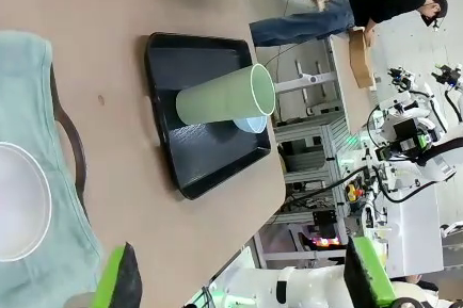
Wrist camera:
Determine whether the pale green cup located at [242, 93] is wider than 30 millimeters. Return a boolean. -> true
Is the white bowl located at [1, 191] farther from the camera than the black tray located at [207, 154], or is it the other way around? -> the black tray
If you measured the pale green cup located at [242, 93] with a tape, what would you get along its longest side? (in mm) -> 171 millimeters
